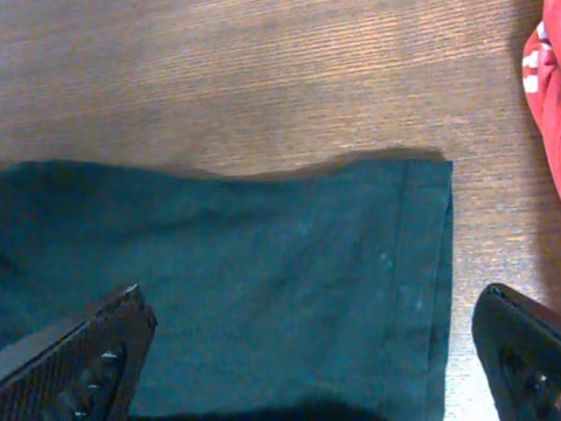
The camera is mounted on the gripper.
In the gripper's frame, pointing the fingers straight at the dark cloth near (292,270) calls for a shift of 1 cm left and 6 cm down.
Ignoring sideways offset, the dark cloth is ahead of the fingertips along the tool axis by 12 cm.
